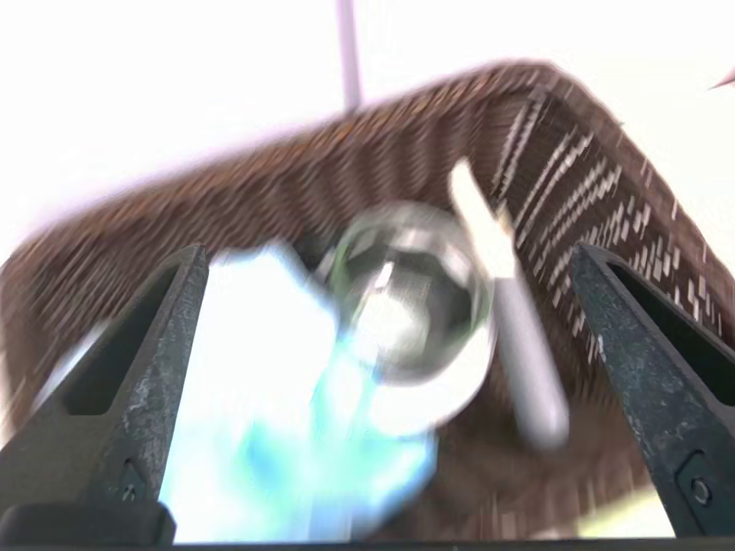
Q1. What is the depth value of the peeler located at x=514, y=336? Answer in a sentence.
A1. The estimated depth of the peeler located at x=514, y=336 from the camera is 11.0 inches.

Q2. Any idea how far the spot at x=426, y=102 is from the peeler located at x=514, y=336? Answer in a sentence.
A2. A string stretched from the spot at x=426, y=102 to the peeler located at x=514, y=336 would measure 5.3 inches.

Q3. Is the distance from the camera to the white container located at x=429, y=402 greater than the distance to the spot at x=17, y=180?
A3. yes

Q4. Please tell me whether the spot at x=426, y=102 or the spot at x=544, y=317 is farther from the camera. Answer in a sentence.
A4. Looking at the spot at x=426, y=102 and the spot at x=544, y=317, the one further back is the spot at x=544, y=317.

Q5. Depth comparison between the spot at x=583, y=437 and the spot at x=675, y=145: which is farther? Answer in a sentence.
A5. Checking the spot at x=583, y=437 against the spot at x=675, y=145, the farther from the camera turns out to be the spot at x=675, y=145.

